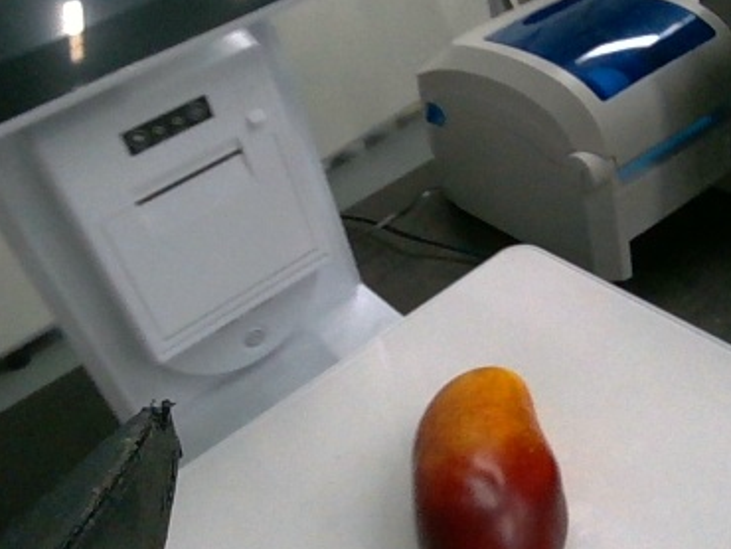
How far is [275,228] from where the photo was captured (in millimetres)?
469

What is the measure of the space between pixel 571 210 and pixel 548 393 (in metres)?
0.193

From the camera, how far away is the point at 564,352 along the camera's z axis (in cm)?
44.5

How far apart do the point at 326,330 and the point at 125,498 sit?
46.3 cm

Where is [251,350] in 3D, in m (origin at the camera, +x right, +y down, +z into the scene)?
(-0.073, 0.049, 0.523)

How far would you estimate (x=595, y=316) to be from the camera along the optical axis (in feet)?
1.514

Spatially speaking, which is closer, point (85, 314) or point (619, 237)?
point (85, 314)

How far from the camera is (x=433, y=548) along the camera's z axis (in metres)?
0.313

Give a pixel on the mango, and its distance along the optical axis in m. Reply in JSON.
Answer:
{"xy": [490, 492], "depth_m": 0.312}

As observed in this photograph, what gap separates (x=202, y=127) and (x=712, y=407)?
0.299 metres

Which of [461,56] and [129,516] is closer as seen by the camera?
[129,516]

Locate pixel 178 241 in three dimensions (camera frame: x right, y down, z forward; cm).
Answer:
(-10.1, -1.9, 43.9)

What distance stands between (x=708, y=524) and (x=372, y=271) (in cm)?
40.5

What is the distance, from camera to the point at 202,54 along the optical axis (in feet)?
1.352

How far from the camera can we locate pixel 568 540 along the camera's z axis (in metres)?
0.346

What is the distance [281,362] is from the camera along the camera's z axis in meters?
0.536

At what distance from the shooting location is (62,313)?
1.523ft
